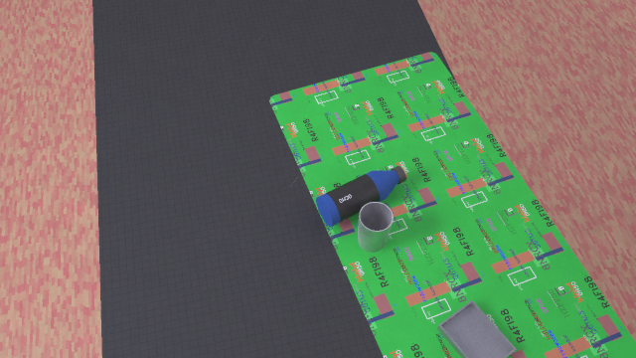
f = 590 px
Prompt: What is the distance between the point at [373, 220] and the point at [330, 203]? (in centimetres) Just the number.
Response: 7.9

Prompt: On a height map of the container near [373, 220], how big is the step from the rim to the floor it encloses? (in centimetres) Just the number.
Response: 7.6

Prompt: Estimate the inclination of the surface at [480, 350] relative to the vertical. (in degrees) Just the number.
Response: 90

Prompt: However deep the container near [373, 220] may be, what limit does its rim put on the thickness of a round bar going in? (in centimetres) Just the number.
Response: 5.1

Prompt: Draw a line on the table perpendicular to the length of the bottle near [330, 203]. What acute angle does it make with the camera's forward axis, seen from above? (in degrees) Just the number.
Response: 30

